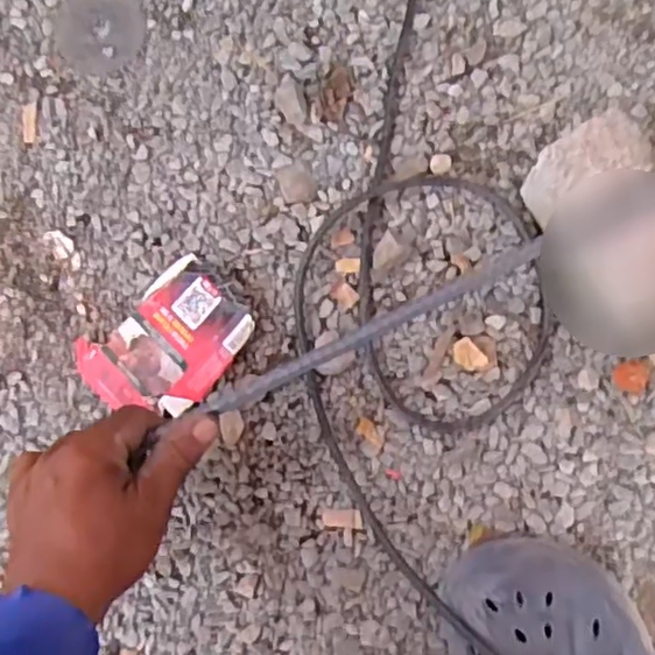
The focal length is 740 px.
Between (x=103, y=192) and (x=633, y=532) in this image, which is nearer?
(x=633, y=532)

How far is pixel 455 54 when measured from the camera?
496mm

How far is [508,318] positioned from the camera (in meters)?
0.475

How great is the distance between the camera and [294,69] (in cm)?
50.3

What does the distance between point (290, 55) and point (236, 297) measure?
0.172 meters

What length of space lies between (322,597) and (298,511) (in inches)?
2.20

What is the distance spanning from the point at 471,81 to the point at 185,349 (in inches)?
10.33

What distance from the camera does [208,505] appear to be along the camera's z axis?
0.482 m

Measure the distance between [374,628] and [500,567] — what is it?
104 millimetres

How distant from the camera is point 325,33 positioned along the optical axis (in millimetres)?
506

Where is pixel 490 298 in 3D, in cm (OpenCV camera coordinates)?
(10.5, -1.8, 47.6)

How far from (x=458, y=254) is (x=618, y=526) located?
19.9 centimetres

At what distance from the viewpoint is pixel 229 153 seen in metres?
0.506

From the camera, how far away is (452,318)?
0.484 meters

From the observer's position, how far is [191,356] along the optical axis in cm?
49.2

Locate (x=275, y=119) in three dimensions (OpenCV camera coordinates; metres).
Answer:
(-0.035, -0.142, 0.504)

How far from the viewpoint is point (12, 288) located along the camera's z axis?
0.523m

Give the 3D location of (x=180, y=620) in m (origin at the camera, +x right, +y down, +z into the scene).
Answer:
(-0.096, 0.190, 0.483)

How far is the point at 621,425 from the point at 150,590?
1.049 ft
